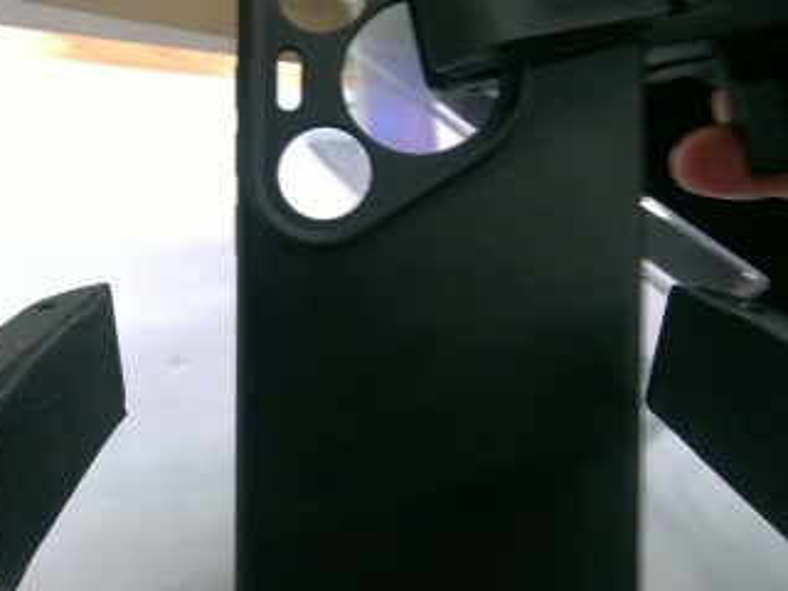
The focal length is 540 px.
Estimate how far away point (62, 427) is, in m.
0.075
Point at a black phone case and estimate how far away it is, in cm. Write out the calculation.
Location: (437, 313)
Edge pixels: (240, 295), (639, 295)
Size in the image = 639 - 240 = 399 px
True size ≈ 7.6 cm
Depth = focal length · true size / size in the image = 540 · 7.6 / 399 = 10.3 cm
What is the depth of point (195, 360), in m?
0.201
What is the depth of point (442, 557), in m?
0.105
